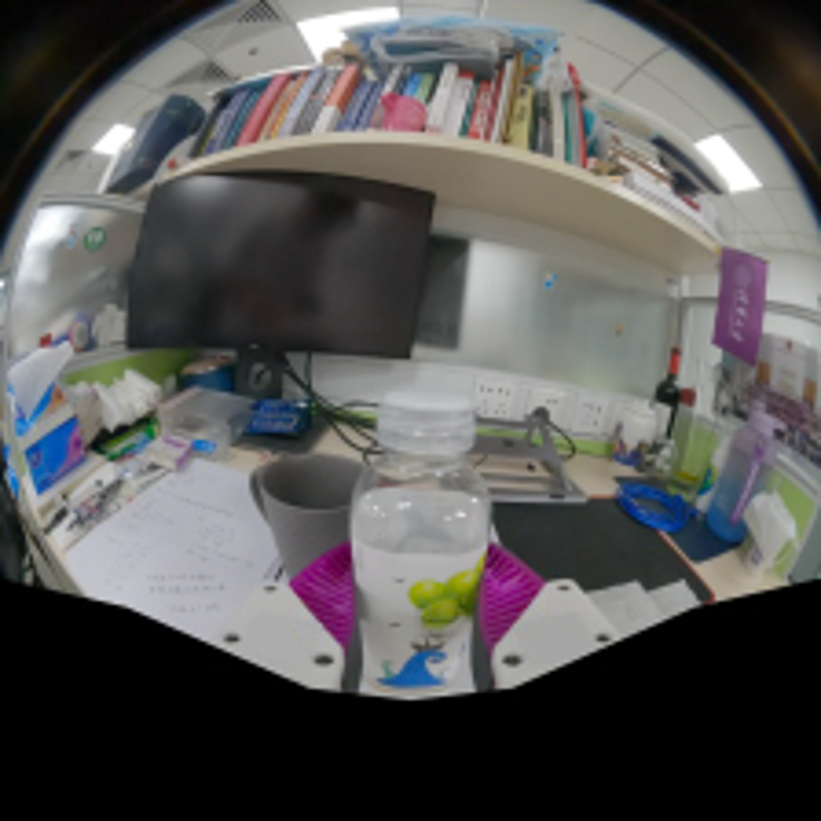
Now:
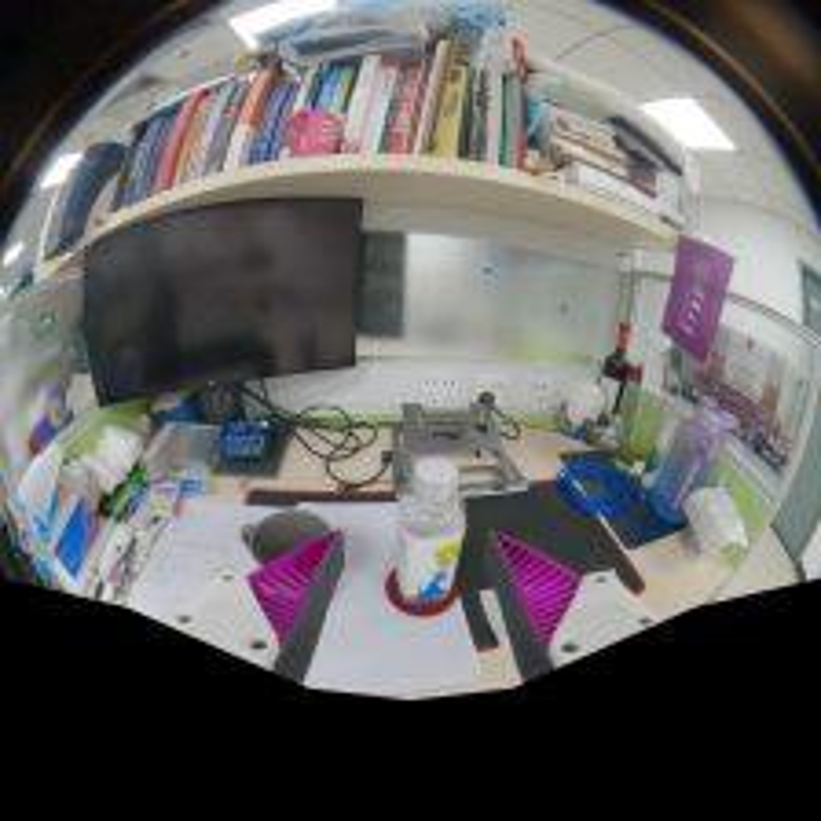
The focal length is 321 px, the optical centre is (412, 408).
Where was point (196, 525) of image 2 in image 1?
[197, 484]
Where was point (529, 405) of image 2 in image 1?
[584, 427]
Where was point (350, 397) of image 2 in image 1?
[399, 396]
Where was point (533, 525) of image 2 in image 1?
[596, 536]
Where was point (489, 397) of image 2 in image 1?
[544, 412]
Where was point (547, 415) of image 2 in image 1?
[601, 443]
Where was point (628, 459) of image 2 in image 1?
[681, 485]
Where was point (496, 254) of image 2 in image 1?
[555, 269]
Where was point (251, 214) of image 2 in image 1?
[327, 188]
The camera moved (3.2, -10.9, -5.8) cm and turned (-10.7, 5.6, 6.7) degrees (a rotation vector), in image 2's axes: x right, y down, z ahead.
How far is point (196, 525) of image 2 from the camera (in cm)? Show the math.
Match in image 1: (197, 484)
Lens distortion: too large to triangulate
Depth by eye ≈ 37.9 cm
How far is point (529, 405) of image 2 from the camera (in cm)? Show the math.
Match in image 1: (584, 427)
Lens distortion: too large to triangulate
Depth by eye ≈ 71.8 cm
